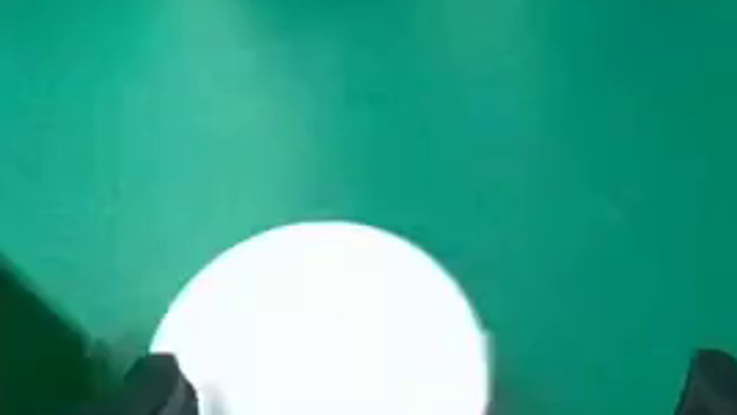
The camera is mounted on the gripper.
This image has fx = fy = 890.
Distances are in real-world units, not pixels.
How long would a straight line from the point at (721,344) to the point at (199,108) be? Tell me briefly.
0.149 metres or so.
How long would a straight line from the point at (650,67) to the point at (628,394) be? Tell me briefly.
0.091 metres or so.
How long would a straight line from the point at (163,350) to the point at (149,61) be? Tell me briefly.
0.160 metres or so.
Farther one, the point at (163,350) or the point at (650,67)? Tell me briefly.
The point at (650,67) is the farther one.
Is the camera closer to the point at (628,394) than to the point at (578,59)? Write 1 for yes and 0 for no.
1
The point at (149,61): more than 0.59 metres from the lens or not? Write 1 for yes and 0 for no.
0
